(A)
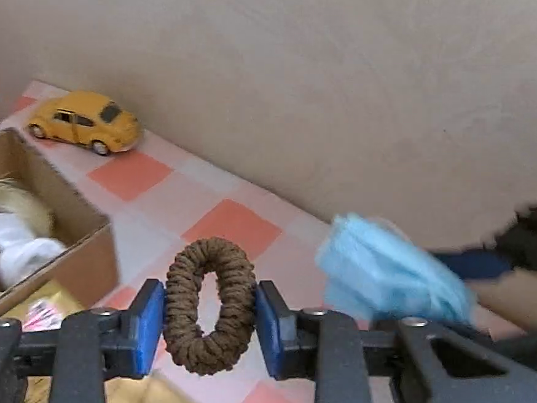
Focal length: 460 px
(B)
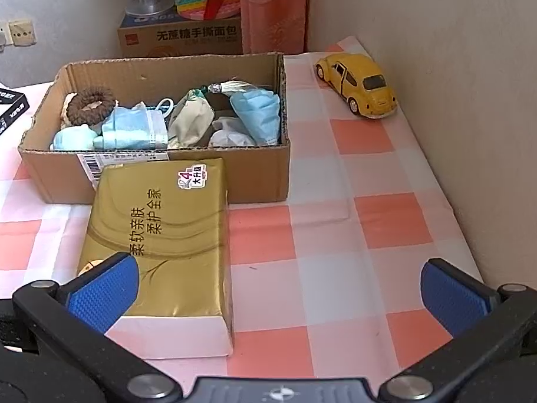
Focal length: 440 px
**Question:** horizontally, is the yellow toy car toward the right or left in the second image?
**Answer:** right

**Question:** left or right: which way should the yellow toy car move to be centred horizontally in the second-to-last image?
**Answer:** right

